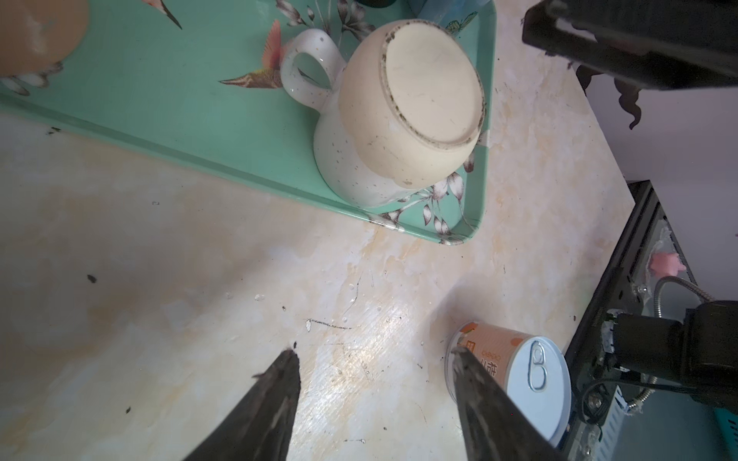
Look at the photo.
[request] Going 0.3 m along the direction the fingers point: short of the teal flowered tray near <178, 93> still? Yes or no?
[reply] No.
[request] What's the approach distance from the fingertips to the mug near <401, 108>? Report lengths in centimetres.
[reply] 7.2 cm.
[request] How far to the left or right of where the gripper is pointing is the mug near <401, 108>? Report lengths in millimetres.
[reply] 15 mm to the right.
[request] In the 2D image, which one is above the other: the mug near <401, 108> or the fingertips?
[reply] The mug near <401, 108>.
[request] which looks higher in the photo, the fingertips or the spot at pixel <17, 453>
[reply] The fingertips.
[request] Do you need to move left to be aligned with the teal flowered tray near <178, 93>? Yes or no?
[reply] Yes.
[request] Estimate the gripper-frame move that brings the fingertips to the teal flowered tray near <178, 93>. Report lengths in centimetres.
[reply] 12.4 cm to the left, 8.1 cm up, 12.2 cm forward.
